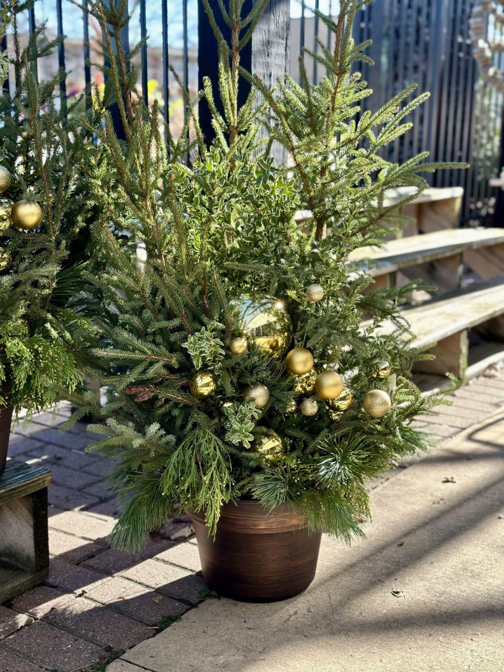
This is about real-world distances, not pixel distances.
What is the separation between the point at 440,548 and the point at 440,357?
1.95 metres

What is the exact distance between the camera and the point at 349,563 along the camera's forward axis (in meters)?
2.58

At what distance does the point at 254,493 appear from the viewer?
6.72ft

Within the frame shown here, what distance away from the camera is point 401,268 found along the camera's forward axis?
481 centimetres

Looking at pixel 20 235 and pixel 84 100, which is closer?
pixel 20 235

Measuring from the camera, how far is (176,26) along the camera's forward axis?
47.5 ft

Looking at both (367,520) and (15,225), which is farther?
(367,520)

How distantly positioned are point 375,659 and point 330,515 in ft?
1.35

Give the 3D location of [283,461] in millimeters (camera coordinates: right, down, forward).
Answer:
(91, 366, 2115)

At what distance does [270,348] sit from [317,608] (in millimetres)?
844

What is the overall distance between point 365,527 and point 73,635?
1221 millimetres

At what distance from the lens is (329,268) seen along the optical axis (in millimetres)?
2166

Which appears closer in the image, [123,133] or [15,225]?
[15,225]

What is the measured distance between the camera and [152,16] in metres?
13.9

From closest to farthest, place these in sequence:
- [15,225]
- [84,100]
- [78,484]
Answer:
1. [15,225]
2. [84,100]
3. [78,484]

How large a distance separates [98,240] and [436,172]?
4.93 metres

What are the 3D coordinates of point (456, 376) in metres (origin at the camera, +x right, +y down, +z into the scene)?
(1.26, 0.25, 4.45)

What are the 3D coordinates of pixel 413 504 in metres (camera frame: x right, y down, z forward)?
(0.68, 0.71, 3.04)

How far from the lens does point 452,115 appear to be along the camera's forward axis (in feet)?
21.6

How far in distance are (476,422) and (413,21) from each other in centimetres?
383

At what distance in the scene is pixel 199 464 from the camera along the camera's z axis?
2.01 metres

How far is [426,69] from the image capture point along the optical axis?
637 centimetres

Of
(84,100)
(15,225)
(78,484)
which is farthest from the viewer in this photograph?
(78,484)
